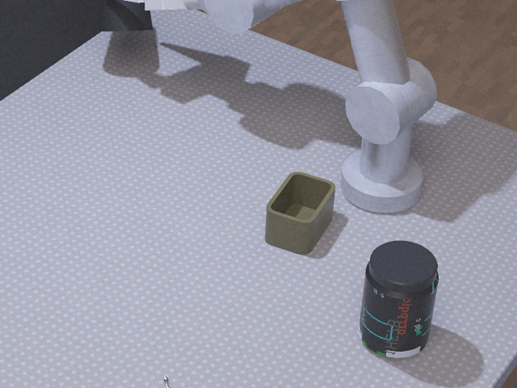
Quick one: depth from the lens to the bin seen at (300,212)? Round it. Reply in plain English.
Roughly 1.8 m from the viewpoint.
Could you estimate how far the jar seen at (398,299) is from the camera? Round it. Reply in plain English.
Approximately 1.6 m.
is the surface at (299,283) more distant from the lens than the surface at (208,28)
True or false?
False
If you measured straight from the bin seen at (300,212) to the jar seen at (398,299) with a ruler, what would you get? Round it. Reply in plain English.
Best guess: 0.3 m.
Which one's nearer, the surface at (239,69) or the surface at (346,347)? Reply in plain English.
The surface at (346,347) is closer.
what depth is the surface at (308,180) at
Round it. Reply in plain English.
Approximately 1.8 m.
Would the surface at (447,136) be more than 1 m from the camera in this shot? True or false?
True
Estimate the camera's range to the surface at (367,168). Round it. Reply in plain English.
It's roughly 1.8 m from the lens.
